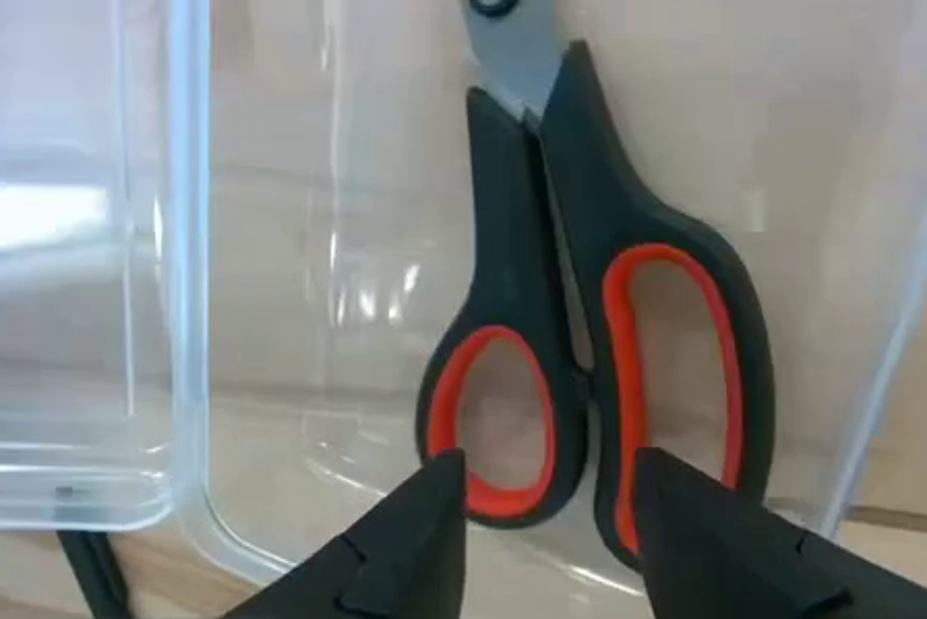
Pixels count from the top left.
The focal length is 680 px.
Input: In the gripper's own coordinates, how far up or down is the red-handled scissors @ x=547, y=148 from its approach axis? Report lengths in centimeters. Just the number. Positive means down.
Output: -5.1
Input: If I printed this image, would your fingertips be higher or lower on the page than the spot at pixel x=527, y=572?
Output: higher
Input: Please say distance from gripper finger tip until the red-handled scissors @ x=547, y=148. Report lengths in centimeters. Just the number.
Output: 6.4
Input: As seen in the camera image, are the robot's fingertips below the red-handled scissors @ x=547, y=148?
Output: yes
